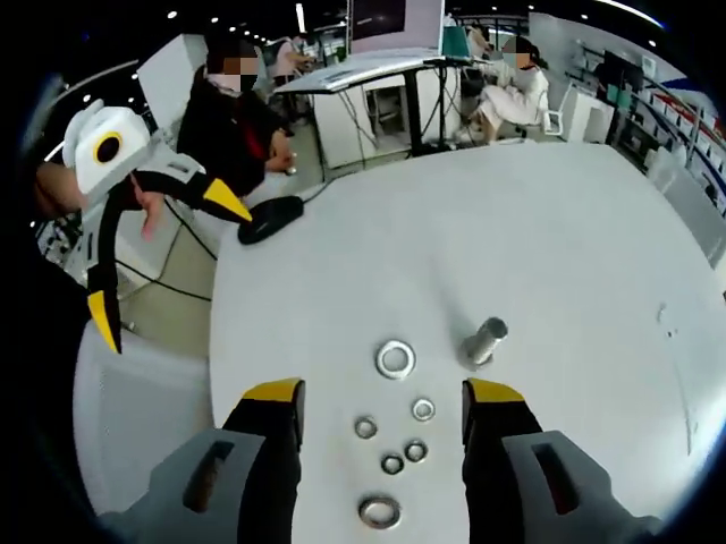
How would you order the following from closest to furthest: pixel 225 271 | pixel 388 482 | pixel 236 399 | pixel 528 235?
pixel 388 482 → pixel 236 399 → pixel 528 235 → pixel 225 271

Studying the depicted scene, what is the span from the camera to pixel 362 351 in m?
0.21

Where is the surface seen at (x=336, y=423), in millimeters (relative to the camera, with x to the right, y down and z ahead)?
(-30, 124, 176)

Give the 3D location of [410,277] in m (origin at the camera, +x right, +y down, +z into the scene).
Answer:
(0.040, 0.000, 0.250)

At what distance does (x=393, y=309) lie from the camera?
0.758ft

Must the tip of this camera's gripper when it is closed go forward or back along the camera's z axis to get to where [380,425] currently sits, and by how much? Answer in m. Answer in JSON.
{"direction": "forward", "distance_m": 0.046}

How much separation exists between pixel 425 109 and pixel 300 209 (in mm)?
1645

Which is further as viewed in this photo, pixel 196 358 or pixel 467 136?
pixel 467 136

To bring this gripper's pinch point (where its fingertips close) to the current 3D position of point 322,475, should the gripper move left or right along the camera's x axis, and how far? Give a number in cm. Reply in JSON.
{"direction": "left", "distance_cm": 4.6}

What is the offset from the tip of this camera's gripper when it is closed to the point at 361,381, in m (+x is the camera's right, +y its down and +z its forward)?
(-0.013, 0.029, 0.070)

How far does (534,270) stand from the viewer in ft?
0.75

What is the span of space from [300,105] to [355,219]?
352.3cm

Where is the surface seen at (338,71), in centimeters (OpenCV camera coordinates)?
(-6.2, -38.3, 32.4)

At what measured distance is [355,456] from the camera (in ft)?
0.52

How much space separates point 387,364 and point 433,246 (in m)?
0.14

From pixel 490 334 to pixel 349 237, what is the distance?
0.21m

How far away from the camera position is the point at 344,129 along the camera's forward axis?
5.075 ft

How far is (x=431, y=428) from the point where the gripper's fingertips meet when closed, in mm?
84

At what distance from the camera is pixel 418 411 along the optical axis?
17.3 cm

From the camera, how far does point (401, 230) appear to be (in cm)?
28.9

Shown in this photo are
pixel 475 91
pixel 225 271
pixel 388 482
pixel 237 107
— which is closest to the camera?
pixel 388 482

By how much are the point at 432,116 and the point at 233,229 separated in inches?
65.96

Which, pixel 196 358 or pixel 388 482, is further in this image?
pixel 196 358

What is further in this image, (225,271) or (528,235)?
(225,271)

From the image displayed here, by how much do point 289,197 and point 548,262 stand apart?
366 millimetres

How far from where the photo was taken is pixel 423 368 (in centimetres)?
19.4

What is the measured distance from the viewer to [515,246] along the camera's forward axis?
0.25 meters
